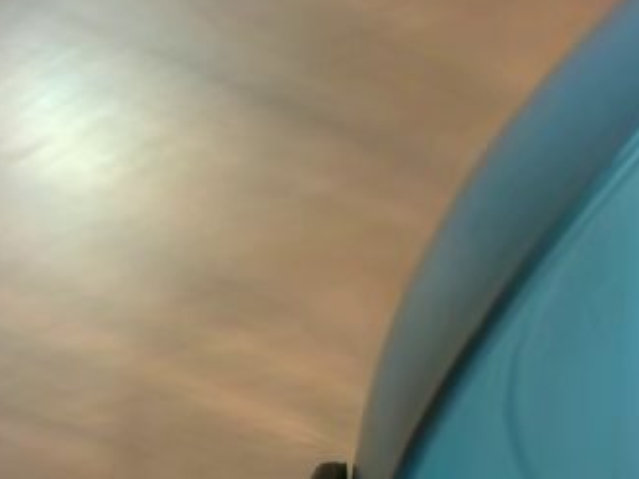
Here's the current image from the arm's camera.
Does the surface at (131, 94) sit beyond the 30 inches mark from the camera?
No.

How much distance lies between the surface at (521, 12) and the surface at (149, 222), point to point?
Around 7.4 inches, point to point.

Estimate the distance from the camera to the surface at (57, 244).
That's 10.5 inches.

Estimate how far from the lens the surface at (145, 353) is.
Close to 10.6 inches.

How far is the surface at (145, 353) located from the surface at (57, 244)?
Best guess: 2.2 inches.

